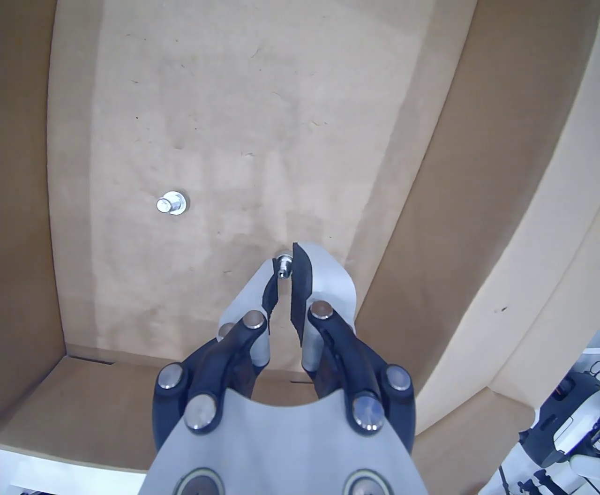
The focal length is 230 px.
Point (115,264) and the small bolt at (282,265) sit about four inches from each other.
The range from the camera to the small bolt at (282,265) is five inches.
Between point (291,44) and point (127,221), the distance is five inches.
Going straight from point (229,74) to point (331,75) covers two inches.
